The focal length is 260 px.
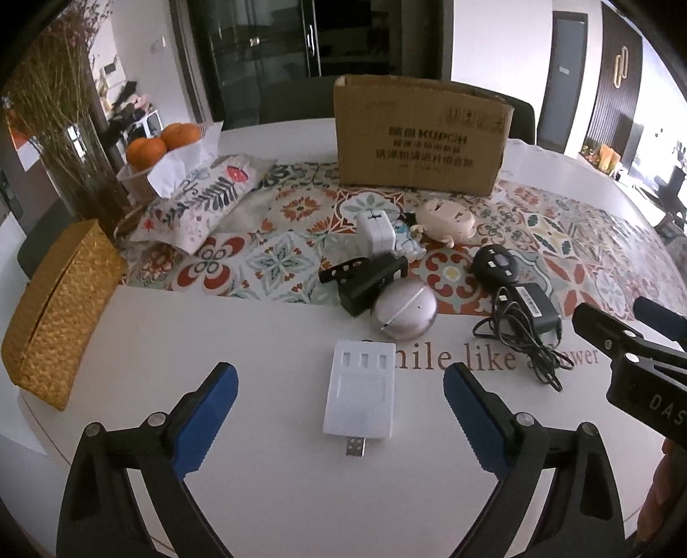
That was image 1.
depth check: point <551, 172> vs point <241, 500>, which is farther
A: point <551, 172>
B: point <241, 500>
A
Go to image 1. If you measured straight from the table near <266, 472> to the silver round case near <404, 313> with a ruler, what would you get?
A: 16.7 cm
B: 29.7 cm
A
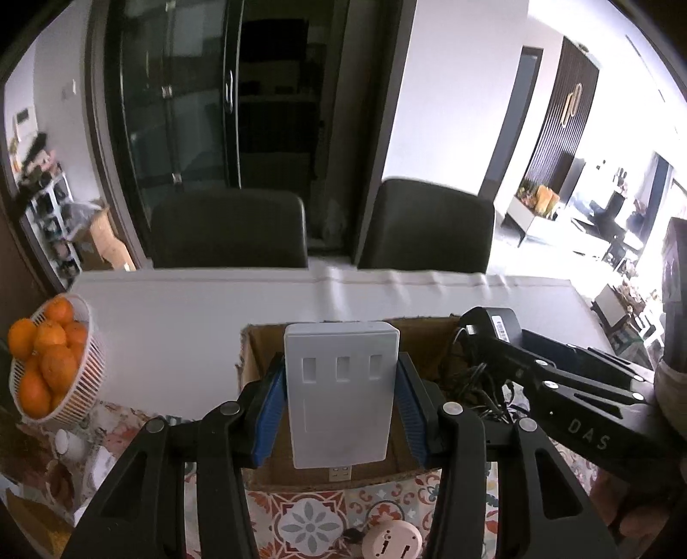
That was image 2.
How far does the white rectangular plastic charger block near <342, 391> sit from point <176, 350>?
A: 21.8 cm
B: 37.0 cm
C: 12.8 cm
B
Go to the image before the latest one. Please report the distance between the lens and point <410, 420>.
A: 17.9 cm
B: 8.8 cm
A
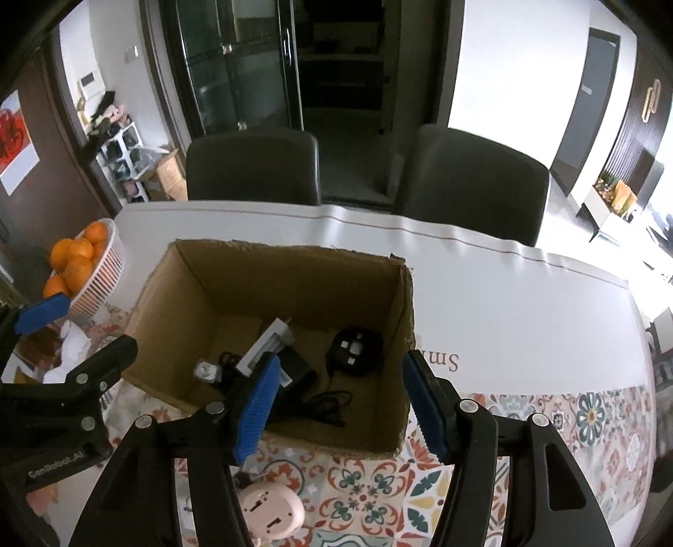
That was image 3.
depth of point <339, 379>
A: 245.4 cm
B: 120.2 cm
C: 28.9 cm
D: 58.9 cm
C
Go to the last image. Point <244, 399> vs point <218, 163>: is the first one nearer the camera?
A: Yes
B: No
A
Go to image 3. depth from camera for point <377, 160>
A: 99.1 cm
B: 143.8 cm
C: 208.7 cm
B
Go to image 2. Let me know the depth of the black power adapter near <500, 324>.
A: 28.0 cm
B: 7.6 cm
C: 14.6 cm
C
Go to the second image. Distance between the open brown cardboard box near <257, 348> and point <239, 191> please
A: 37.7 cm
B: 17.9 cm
A
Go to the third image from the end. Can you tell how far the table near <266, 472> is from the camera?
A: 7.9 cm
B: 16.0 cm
B
